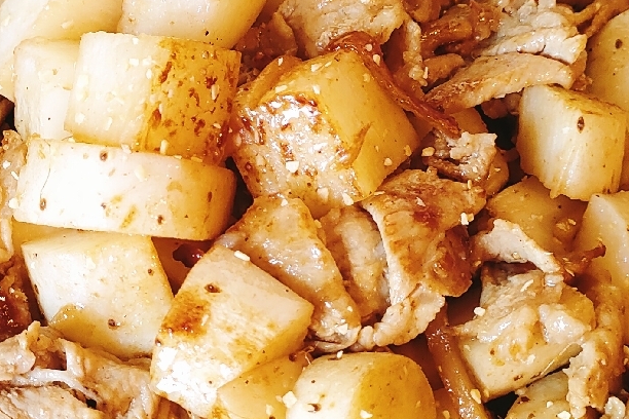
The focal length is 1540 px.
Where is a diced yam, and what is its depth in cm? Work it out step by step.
Position in the image: (120, 192)
Edge pixels: (17, 182), (231, 202)
Apparent size = sqrt((231 - 17)^2 + (202 - 182)^2) = 215 px
Physical size: about 4.3 cm
Distance from the camera = focal length * physical size / apparent size = 1540 * 4.3 / 215 = 30.8 cm
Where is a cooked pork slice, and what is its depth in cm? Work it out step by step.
Position in the image: (420, 251)
Edge pixels: (402, 343), (435, 178)
Apparent size = sqrt((435 - 402)^2 + (343 - 178)^2) = 168 px
Physical size: about 3.4 cm
Distance from the camera = focal length * physical size / apparent size = 1540 * 3.4 / 168 = 31.2 cm
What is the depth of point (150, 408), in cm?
30.3
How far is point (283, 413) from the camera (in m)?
0.301
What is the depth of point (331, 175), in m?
0.315
